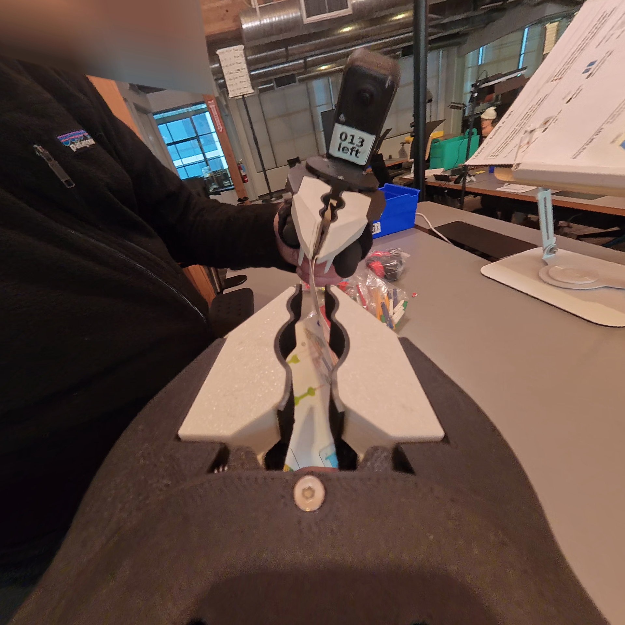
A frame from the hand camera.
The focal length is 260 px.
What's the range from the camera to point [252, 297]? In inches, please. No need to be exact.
24in, roughly.
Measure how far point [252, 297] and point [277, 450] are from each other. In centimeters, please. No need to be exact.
That's roughly 38cm.
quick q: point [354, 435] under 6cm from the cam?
No
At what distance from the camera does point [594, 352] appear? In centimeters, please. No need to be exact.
I'd say 32cm.
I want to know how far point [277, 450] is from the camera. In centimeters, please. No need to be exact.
Its depth is about 30cm.
